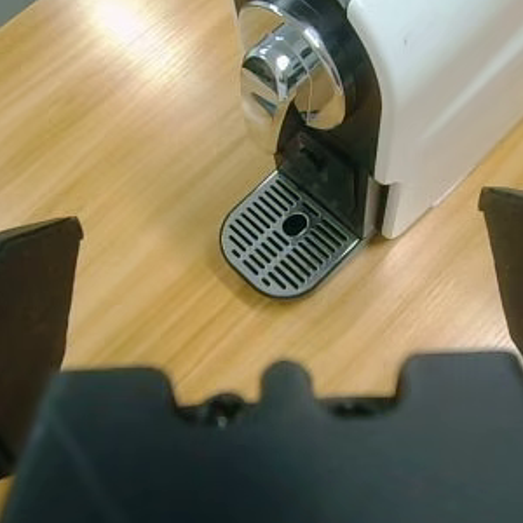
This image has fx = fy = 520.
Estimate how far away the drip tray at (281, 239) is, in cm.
38.1
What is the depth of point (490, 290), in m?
0.358
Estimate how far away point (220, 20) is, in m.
0.474
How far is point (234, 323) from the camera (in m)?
0.368
